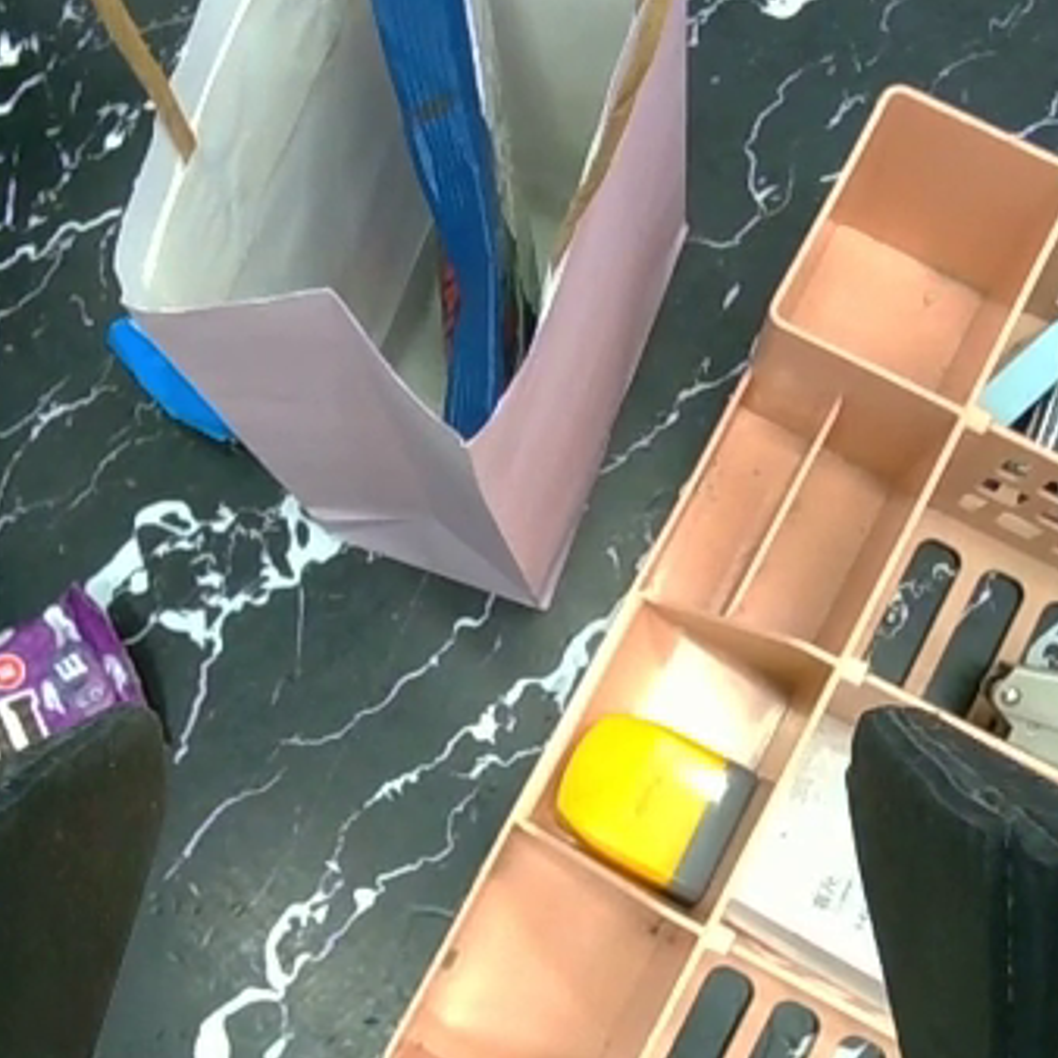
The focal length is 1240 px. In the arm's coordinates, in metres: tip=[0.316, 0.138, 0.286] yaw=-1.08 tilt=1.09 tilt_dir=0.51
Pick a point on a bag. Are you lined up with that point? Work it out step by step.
Bag: at (277, 261)
Spot straight below the gripper: (561, 799)
Error right in the picture ≈ -0.068 m
Error up in the picture ≈ 0.128 m
Picture right, in the arm's axes = (cos(yaw), sin(yaw)) = (cos(-1.08), sin(-1.08)) = (0.471, -0.882)
Picture up, in the arm's axes = (-sin(yaw), cos(yaw)) = (0.882, 0.471)
Move = error right × picture right + error up × picture up = -0.068 × (0.471, -0.882) + 0.128 × (0.882, 0.471) = (0.081, 0.120) m
New position = tip + move = (0.316, 0.138) + (0.081, 0.120) = (0.397, 0.258) m
Length of the move = √(0.081² + 0.120²) = 0.145 m
Lined up (within 0.02 m)? 0.145 ≥ 0.02, so no
